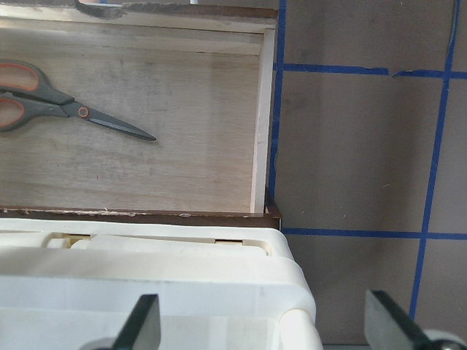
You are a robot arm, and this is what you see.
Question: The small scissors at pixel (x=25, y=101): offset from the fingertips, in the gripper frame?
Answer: Left by 232 millimetres, then up by 115 millimetres, then forward by 202 millimetres

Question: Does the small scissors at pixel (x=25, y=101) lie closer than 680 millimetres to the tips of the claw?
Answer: Yes

